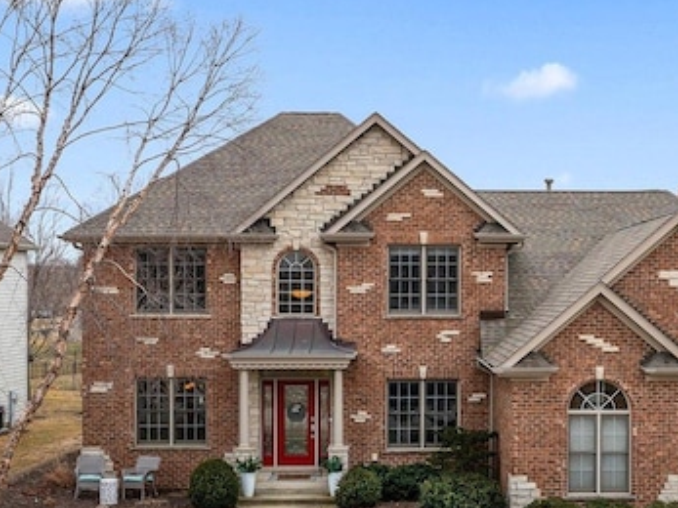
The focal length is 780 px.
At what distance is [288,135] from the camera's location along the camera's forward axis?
2410 centimetres

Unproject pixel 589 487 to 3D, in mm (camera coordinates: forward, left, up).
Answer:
(15472, -5213, -4872)

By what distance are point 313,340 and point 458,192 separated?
515 centimetres

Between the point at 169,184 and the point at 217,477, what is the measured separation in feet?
27.5

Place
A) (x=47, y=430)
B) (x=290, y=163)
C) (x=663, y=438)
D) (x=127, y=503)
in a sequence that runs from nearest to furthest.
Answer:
(x=663, y=438)
(x=127, y=503)
(x=290, y=163)
(x=47, y=430)

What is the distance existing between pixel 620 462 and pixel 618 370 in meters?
1.96

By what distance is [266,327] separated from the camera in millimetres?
19891

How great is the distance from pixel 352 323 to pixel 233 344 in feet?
10.3

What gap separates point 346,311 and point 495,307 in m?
3.77

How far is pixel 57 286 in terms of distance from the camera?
47.8 metres

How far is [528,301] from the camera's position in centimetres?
1987

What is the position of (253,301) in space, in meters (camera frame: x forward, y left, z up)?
(20.01, 2.15, -1.23)

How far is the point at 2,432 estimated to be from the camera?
2896 centimetres

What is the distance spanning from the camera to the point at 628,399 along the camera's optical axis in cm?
1546

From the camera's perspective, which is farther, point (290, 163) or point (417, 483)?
point (290, 163)

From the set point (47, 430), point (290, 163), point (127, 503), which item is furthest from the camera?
point (47, 430)

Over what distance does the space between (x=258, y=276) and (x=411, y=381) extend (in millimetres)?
4702

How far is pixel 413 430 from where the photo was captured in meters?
19.4

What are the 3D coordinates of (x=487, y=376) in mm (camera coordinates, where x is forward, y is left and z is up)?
(19156, -3747, -3079)

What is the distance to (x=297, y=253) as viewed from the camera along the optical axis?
20.0 meters

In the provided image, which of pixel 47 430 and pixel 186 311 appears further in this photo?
pixel 47 430

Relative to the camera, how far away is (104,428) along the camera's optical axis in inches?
797
